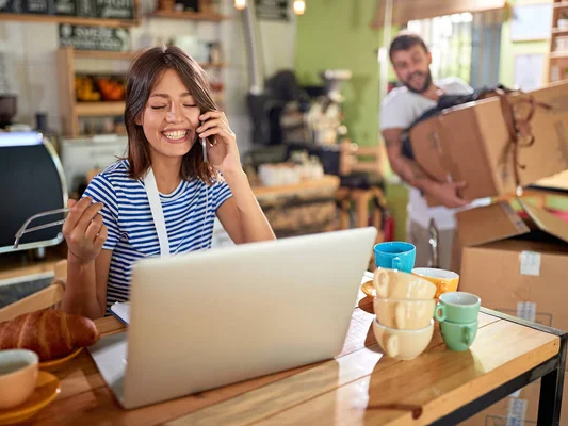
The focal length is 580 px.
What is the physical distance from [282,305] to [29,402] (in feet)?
1.32

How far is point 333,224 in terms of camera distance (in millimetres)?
4472

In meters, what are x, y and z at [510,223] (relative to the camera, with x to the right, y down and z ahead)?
(0.80, 0.04, 2.04)

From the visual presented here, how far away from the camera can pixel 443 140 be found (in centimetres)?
232

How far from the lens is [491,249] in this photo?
6.50 ft

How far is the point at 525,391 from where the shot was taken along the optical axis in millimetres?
1879

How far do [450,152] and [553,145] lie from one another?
38 cm

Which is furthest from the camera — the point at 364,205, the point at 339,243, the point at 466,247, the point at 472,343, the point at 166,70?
the point at 364,205

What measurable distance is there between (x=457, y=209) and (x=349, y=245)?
6.20 feet

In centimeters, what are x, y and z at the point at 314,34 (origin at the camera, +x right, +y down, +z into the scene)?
(30, -173, 558)

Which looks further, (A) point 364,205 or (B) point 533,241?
(A) point 364,205

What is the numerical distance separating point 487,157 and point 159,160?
1224mm

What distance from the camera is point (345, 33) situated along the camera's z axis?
532 cm

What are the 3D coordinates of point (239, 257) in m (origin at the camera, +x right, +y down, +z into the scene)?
(-0.06, 0.06, 0.81)

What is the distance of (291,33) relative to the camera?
570 cm

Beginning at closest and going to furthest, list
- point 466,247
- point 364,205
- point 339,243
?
point 339,243 < point 466,247 < point 364,205

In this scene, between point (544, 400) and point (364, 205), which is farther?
point (364, 205)

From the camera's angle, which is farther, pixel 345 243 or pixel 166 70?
pixel 166 70

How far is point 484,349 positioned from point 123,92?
3.92 metres

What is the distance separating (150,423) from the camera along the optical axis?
33.1 inches

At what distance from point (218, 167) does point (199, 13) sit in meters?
3.60

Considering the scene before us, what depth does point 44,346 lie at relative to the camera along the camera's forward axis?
3.24ft

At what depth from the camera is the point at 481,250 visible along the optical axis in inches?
78.1
